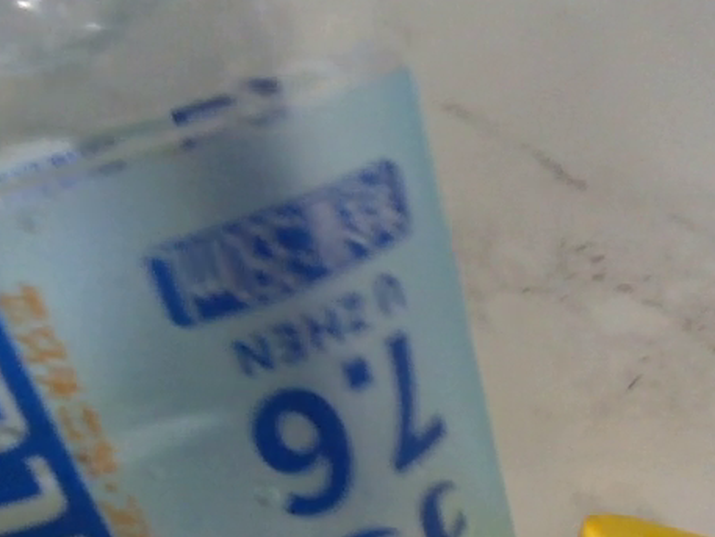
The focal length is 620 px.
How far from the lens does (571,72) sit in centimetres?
9.0

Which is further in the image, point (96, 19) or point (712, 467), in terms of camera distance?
point (712, 467)

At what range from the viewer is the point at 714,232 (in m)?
0.10

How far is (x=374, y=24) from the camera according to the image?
0.09 m

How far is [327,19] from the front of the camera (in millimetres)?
84

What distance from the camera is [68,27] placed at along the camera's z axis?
0.08 metres

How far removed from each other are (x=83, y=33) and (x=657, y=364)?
0.333 ft

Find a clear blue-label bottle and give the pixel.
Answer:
(140, 445)

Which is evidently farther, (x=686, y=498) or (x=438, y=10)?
(x=686, y=498)

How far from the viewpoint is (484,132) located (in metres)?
0.09

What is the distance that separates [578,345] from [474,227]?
2.7 centimetres

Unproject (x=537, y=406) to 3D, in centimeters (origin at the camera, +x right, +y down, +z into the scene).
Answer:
(3.0, 2.3, 10.5)

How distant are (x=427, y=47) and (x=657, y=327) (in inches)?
2.31

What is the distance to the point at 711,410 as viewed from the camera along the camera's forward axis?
0.357 feet

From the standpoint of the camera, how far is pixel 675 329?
103mm

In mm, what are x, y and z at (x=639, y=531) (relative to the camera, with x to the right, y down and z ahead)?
(38, 36, 83)

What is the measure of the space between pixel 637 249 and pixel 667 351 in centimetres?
2.0
